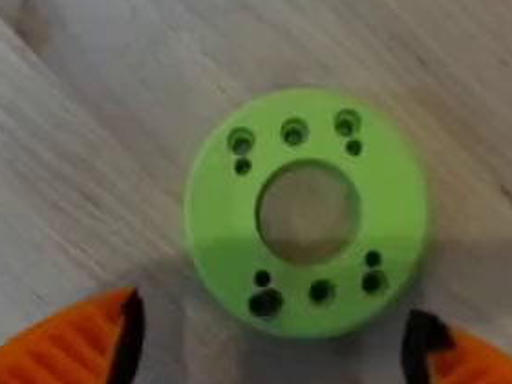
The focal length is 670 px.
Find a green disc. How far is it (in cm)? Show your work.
Position in the image: (302, 127)
Endpoints: (306, 90), (306, 337)
Size in the image = 337 − 90 = 247 px
True size ≈ 8.7 cm
Distance = focal length × true size ÷ size in the image = 670 × 8.7 ÷ 247 = 23.6 cm
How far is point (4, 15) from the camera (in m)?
0.25
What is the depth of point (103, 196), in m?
0.25
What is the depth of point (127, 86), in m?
0.25
